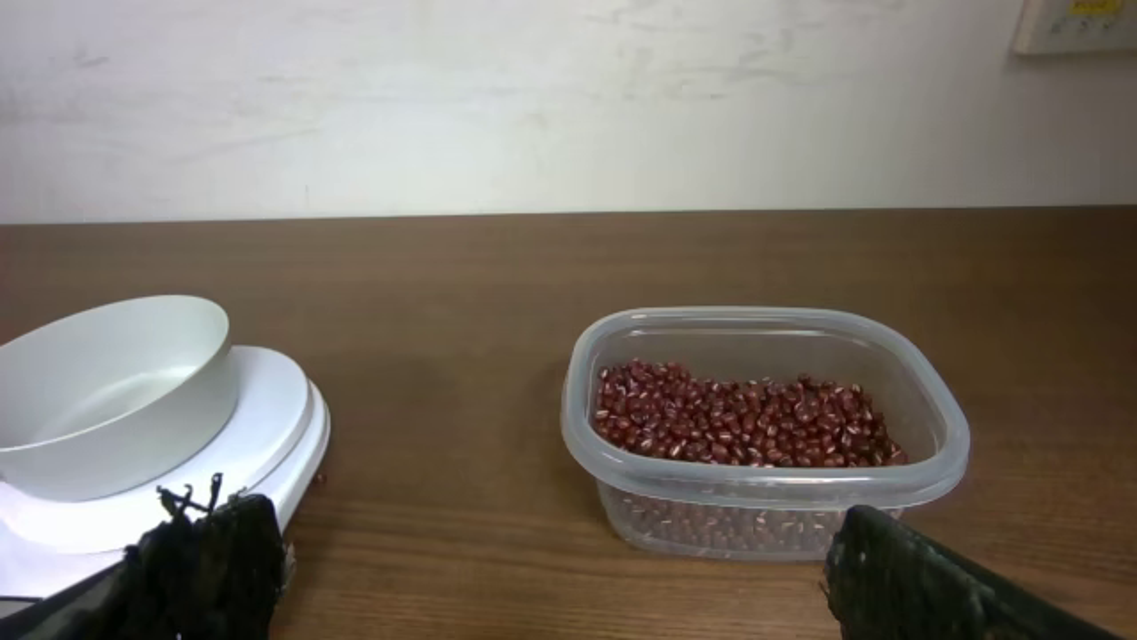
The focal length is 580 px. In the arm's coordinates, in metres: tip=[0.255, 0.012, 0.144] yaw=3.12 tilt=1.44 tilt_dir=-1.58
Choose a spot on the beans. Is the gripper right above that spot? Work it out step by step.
Beans: pixel (738, 422)
Going straight down, the gripper lands: below the picture
Error right in the picture ≈ 0.073 m
Error up in the picture ≈ 0.143 m
Picture right, in the arm's axes = (cos(yaw), sin(yaw)) = (cos(3.12), sin(3.12)) = (-1.000, 0.022)
Picture up, in the arm's axes = (-sin(yaw), cos(yaw)) = (-0.022, -1.000)
Move = error right × picture right + error up × picture up = 0.073 × (-1.000, 0.022) + 0.143 × (-0.022, -1.000) = (-0.076, -0.141) m
Goal = tip + move = (0.255, 0.012) + (-0.076, -0.141) = (0.179, -0.129) m
Distance to move = √((-0.076)² + (-0.141)²) = 0.160 m
Lined up (within 0.02 m)? 0.160 ≥ 0.02, so no
